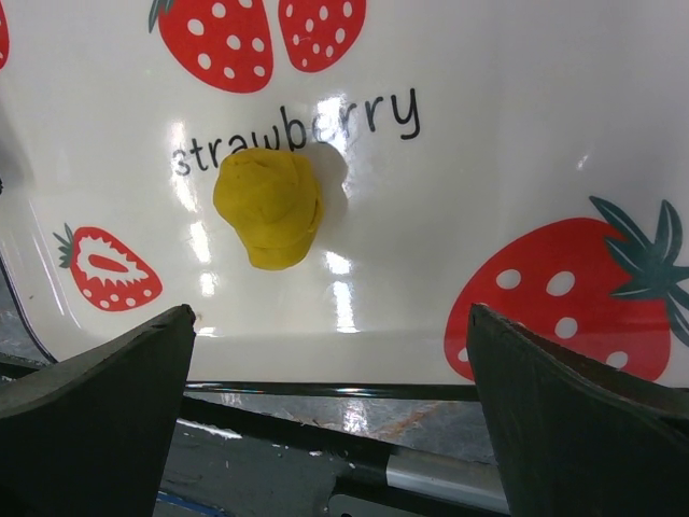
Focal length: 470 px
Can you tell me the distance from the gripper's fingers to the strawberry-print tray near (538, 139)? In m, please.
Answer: 0.087 meters
